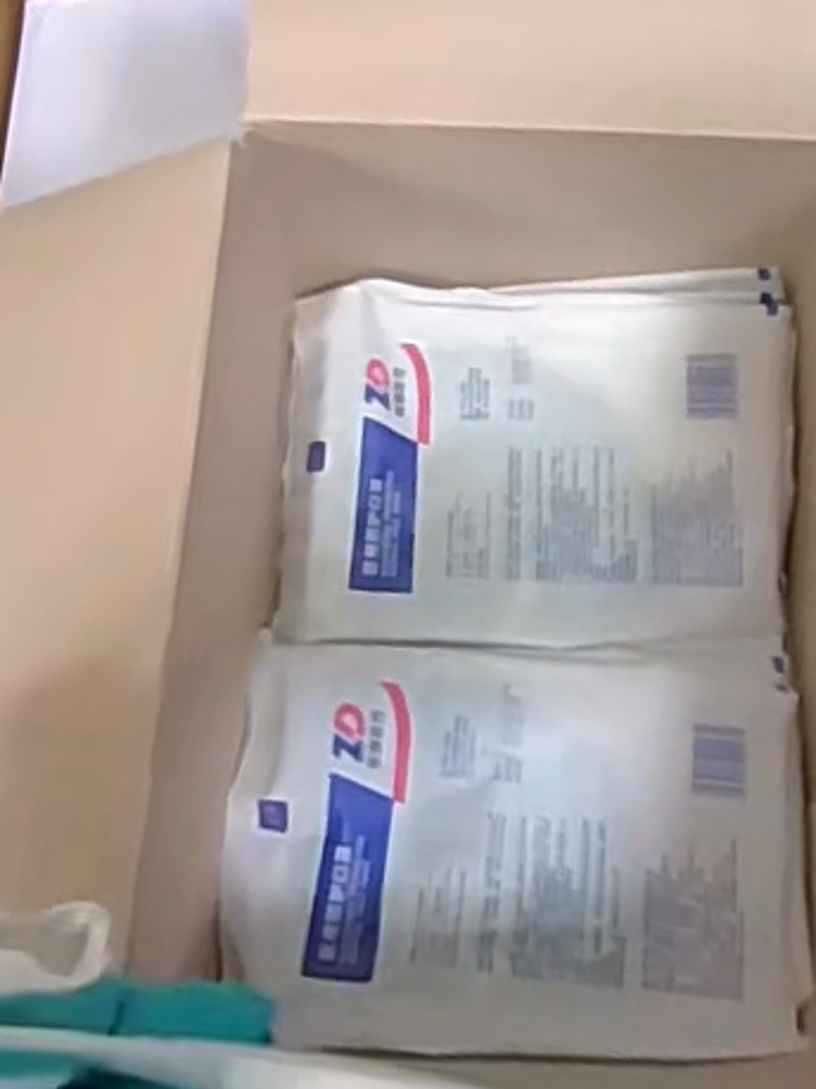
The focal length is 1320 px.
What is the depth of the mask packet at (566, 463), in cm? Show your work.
Edges: (281, 469), (793, 466)
Actual size ≈ 18.9 cm
Apparent size = √((793 - 281)² + (469 - 466)²) = 512 px
Depth = focal length × actual size / apparent size = 1320 × 18.9 / 512 = 48.7 cm
